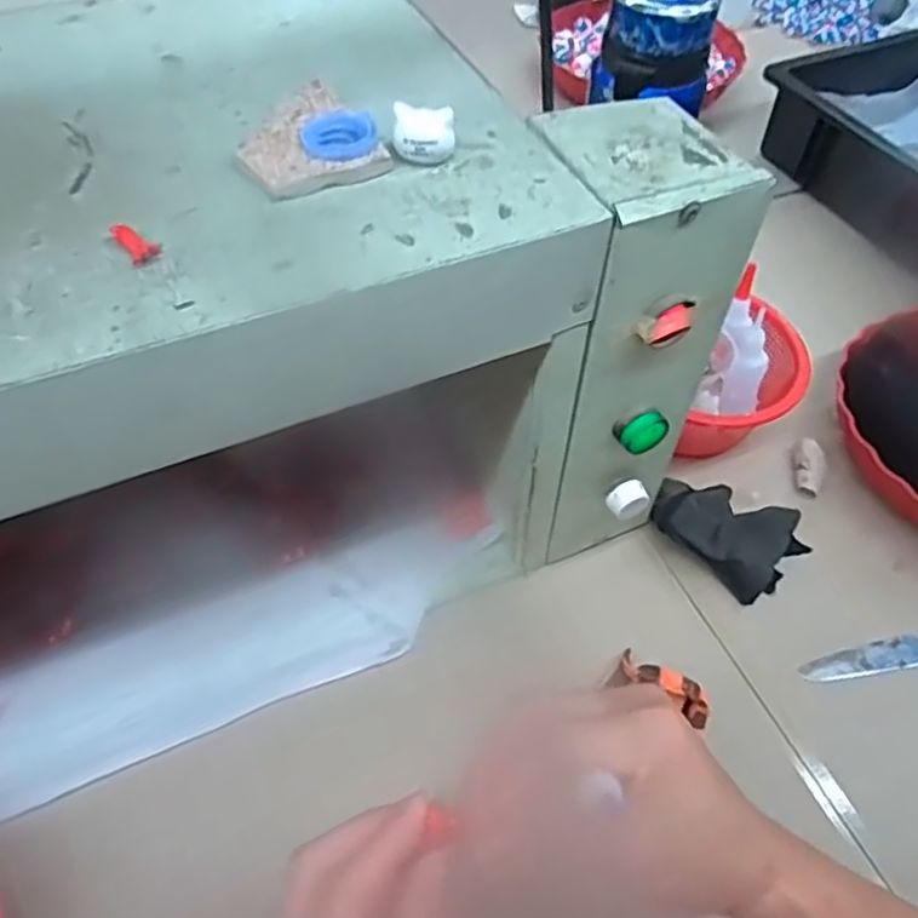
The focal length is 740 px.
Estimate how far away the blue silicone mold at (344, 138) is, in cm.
31.2
